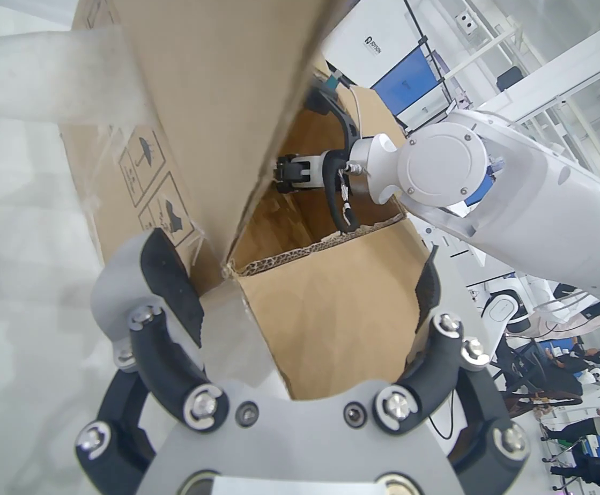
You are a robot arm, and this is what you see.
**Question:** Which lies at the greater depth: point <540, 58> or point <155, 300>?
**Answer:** point <540, 58>

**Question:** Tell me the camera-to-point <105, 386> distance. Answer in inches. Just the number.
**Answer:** 7.6

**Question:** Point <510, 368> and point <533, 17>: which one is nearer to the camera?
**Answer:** point <510, 368>

